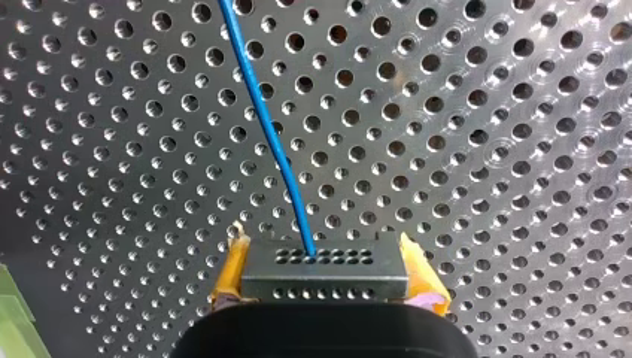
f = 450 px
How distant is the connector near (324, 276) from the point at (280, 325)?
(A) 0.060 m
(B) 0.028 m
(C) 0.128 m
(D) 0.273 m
B

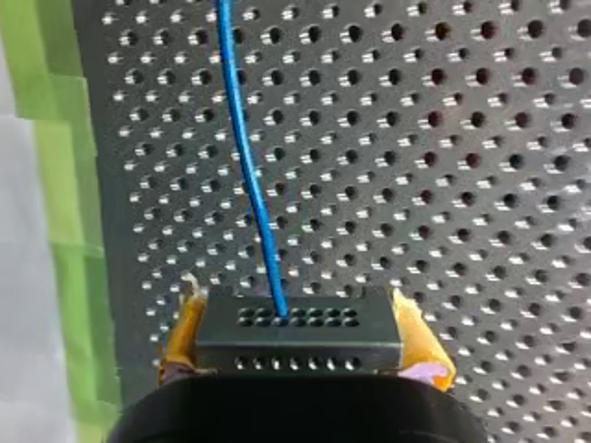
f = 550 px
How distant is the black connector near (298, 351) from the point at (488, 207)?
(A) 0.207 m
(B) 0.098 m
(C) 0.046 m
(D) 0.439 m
A

